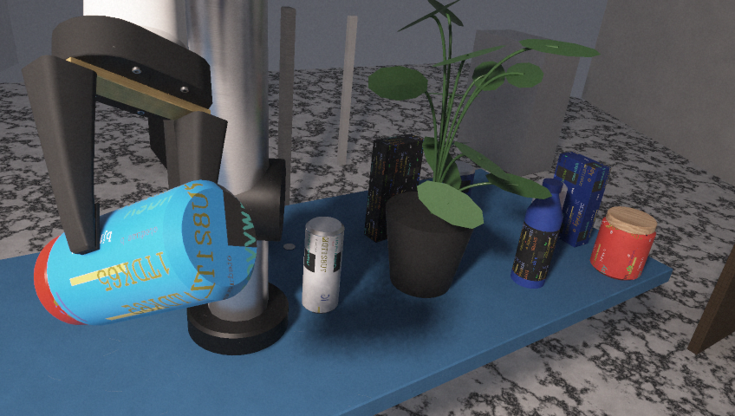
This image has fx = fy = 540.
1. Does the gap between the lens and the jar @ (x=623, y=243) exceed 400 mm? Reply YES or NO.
YES
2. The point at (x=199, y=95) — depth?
349 mm
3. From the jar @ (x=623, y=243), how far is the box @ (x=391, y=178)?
402 mm
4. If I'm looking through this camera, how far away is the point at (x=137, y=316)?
301 mm
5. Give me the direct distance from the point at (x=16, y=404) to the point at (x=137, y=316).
414 mm
